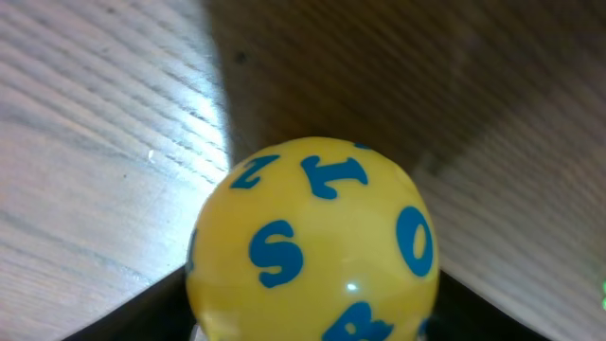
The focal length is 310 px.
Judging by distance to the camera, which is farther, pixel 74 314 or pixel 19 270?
pixel 74 314

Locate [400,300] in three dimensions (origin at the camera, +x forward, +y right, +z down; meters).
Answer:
(0.064, 0.020, 0.027)

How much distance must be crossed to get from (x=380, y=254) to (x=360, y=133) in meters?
0.048

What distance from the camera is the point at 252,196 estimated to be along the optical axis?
0.069 meters

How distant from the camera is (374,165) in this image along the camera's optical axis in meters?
0.076

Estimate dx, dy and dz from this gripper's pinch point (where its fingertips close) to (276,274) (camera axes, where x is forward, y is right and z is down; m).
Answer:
(-0.034, -0.005, -0.013)

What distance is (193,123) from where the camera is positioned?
0.101 meters

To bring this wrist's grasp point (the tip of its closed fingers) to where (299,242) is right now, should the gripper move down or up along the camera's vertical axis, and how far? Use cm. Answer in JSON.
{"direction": "up", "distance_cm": 1.9}

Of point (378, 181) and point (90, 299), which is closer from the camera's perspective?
point (378, 181)

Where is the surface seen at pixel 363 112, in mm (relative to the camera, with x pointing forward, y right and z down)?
(97, 18, -19)

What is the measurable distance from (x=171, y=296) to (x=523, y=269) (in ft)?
0.482

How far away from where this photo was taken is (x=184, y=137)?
4.11 inches

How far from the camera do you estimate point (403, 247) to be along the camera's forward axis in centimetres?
6.7

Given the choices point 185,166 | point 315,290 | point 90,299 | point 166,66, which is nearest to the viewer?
point 315,290

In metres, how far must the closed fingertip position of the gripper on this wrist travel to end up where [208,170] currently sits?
0.051

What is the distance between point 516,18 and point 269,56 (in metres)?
0.067

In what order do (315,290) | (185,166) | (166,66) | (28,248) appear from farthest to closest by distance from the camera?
1. (28,248)
2. (185,166)
3. (166,66)
4. (315,290)

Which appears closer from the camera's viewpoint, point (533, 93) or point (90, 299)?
point (533, 93)

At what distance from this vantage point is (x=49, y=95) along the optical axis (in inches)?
3.82

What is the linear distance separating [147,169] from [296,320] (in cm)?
8.2

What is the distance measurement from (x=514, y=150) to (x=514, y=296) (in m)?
0.089

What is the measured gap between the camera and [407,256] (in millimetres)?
67

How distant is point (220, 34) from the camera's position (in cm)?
8.5

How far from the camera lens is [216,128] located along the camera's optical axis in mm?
102

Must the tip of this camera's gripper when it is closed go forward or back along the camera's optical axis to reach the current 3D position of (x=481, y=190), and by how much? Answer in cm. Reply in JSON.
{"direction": "forward", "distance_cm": 1.9}

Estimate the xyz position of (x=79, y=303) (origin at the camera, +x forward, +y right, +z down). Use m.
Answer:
(0.165, -0.123, 0.072)

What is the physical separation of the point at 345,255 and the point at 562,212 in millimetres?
108
